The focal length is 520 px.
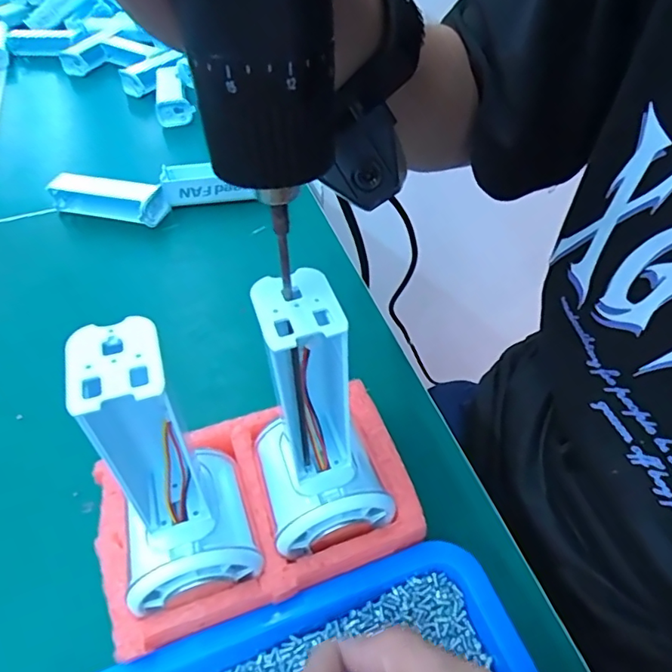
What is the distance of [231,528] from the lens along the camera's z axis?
0.729 ft

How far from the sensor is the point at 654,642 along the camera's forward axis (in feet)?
0.889

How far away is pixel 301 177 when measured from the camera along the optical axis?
5.04 inches

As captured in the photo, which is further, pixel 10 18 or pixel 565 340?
pixel 10 18

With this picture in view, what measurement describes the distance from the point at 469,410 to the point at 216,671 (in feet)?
0.875

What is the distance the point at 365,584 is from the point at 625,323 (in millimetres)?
177

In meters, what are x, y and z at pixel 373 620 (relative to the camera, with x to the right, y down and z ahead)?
(0.017, 0.129, 0.237)

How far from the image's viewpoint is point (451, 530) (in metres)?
0.279

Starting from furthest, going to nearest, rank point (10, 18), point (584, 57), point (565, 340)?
1. point (10, 18)
2. point (565, 340)
3. point (584, 57)

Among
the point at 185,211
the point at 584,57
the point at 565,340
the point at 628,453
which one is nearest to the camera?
the point at 584,57

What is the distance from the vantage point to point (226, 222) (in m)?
0.478

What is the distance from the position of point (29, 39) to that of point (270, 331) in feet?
2.852

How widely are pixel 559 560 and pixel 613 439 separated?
82mm

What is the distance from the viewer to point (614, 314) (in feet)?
0.854

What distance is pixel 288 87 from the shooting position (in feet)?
0.368

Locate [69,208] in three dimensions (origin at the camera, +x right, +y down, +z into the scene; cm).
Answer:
(-25.0, -12.0, 49.0)

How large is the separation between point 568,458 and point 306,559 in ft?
0.590

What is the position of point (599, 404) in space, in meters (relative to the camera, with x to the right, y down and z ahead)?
(0.141, 0.037, 0.280)

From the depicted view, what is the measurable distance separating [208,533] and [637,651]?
23.5 centimetres

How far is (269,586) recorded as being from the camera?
8.86 inches

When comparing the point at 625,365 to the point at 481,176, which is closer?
the point at 625,365

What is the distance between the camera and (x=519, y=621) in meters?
0.248

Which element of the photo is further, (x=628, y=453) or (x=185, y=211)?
(x=185, y=211)
